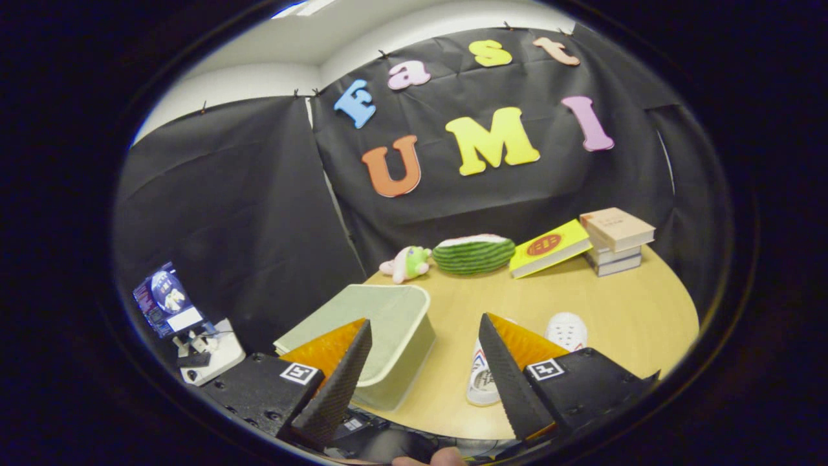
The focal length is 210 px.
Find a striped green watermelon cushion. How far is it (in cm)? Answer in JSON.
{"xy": [473, 253], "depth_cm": 65.7}
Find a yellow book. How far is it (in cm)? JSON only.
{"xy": [548, 248], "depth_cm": 56.5}
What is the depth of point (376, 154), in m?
0.96
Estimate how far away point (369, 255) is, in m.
1.23
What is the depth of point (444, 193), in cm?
91.8
